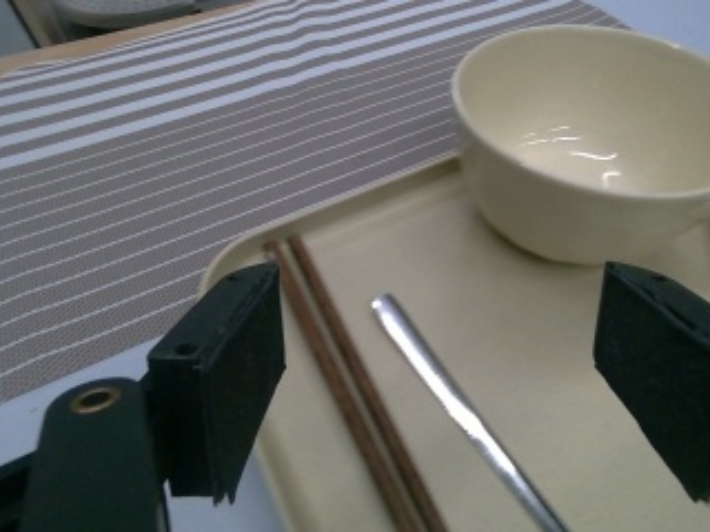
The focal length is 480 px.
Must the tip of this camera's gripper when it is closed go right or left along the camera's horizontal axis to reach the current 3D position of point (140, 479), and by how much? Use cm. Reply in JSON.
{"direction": "left", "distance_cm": 4.2}

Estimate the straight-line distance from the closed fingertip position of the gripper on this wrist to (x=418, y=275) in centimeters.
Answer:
9.9

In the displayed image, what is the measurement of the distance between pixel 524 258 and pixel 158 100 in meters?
0.249

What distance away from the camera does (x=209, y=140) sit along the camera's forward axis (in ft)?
0.936

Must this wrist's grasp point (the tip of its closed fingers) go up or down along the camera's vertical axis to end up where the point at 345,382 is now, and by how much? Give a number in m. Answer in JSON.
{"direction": "down", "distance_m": 0.037}

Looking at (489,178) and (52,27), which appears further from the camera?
(52,27)

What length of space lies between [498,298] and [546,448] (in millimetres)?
64

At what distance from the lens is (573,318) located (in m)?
0.192

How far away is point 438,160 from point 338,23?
201mm

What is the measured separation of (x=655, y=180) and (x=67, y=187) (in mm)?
301

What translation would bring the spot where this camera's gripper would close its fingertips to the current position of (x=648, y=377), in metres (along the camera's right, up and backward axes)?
(0.031, -0.013, 0.034)

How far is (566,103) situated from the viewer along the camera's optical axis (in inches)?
9.35

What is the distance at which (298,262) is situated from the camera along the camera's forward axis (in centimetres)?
21.4

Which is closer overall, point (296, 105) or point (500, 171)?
point (500, 171)

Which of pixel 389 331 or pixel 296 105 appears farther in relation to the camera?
pixel 296 105

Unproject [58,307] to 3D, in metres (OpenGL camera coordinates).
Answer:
(-0.125, -0.017, -0.212)

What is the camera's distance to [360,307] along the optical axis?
20.1 cm

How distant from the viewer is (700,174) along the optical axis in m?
0.196

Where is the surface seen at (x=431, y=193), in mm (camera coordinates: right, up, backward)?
(39, 37, -241)

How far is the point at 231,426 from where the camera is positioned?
0.246ft

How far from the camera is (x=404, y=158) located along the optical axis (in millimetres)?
264

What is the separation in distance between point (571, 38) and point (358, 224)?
13.4 centimetres

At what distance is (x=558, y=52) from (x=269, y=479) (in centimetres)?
22.1

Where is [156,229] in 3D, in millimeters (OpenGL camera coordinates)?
(-96, 18, -239)

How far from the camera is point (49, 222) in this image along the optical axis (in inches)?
9.73

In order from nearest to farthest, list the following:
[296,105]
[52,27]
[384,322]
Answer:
[384,322]
[296,105]
[52,27]

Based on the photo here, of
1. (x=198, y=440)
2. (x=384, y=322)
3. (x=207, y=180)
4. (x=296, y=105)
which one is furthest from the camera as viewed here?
(x=296, y=105)
